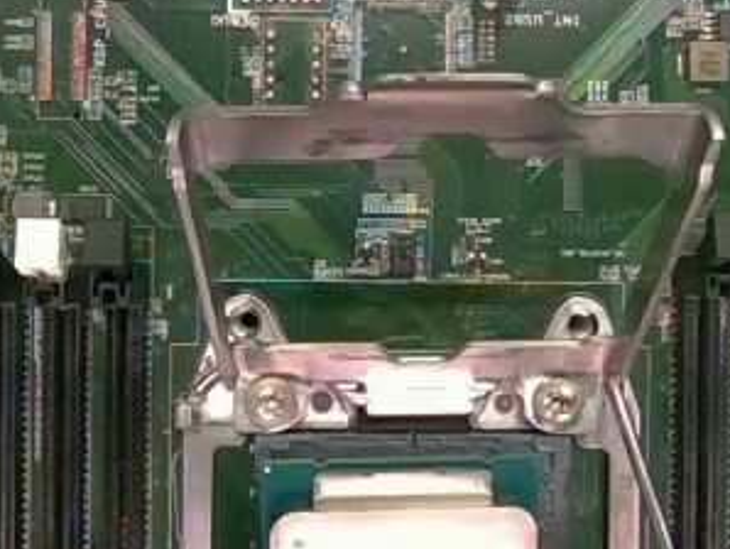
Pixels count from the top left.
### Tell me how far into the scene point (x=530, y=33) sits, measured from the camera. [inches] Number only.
6.5

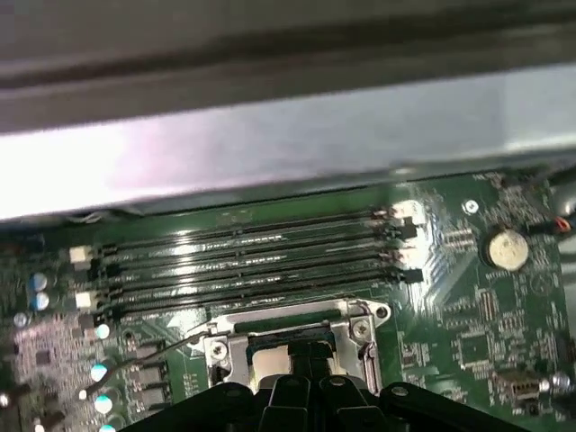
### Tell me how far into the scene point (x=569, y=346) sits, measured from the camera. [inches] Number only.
7.1

